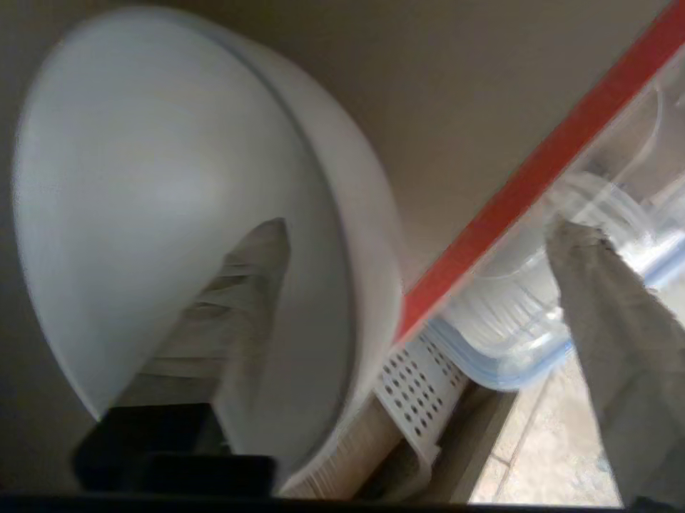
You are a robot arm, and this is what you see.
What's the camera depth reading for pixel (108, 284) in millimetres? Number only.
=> 141
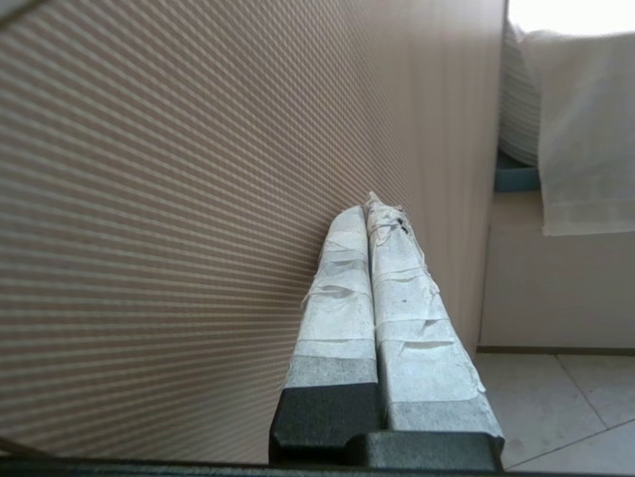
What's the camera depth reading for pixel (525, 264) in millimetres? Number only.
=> 630
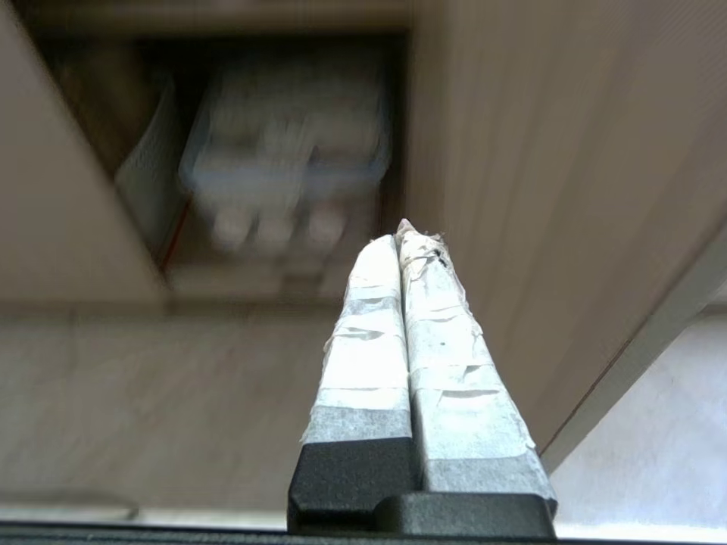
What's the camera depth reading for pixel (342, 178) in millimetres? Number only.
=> 676
